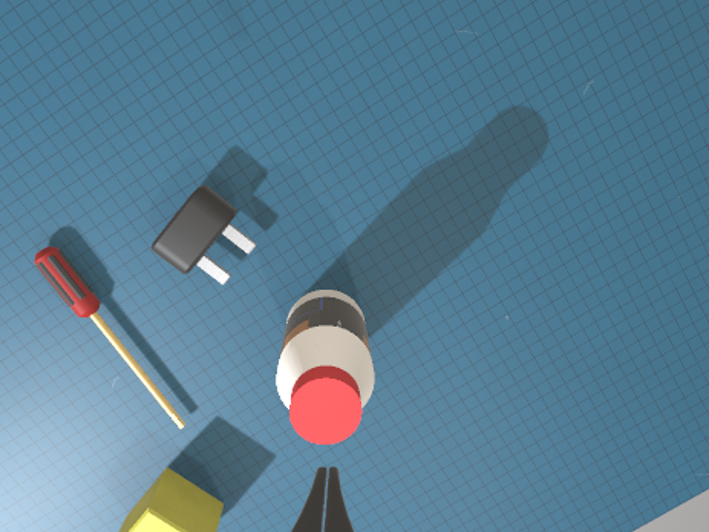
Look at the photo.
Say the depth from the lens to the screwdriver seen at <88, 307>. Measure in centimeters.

33.1 centimeters

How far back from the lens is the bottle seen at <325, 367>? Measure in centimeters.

26.0 centimeters

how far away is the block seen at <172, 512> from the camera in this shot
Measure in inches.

13.4 inches

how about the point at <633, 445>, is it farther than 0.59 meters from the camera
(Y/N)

N

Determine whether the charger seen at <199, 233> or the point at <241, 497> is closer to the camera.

The charger seen at <199, 233>

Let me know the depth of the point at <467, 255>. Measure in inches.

13.7 inches

